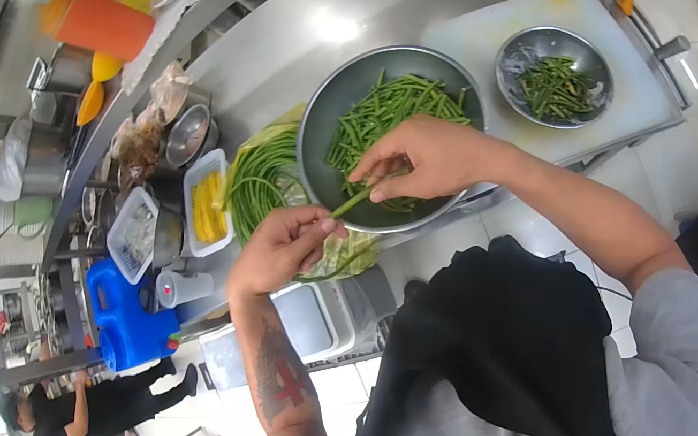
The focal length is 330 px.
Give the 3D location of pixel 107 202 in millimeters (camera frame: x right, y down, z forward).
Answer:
(-893, -93, 960)

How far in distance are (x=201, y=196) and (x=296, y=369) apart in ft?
1.649

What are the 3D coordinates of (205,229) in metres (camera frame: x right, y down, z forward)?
(-0.340, 0.018, 0.721)

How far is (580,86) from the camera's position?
408mm

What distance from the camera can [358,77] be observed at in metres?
0.561

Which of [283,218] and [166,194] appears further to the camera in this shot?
[166,194]

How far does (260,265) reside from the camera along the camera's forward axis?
0.328 m

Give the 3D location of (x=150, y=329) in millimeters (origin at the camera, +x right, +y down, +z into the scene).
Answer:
(-568, 280, 757)

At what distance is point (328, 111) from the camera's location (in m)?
0.585

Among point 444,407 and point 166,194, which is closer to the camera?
point 444,407

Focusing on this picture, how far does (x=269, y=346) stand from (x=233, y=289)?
88 mm

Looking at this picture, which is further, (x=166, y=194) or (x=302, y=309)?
(x=302, y=309)

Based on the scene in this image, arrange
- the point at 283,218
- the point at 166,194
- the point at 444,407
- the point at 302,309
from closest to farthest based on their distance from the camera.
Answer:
the point at 444,407 < the point at 283,218 < the point at 166,194 < the point at 302,309

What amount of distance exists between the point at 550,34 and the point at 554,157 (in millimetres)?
223

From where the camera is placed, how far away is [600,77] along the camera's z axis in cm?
37.6

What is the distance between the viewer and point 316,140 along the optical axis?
58.0 centimetres

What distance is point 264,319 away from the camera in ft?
1.197

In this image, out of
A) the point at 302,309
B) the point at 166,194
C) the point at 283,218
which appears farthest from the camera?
the point at 302,309

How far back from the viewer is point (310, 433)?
380mm

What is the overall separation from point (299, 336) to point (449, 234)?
0.718m

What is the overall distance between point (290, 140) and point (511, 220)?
1061mm

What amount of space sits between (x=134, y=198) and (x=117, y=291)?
26.1cm

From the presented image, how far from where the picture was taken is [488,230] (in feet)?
4.190
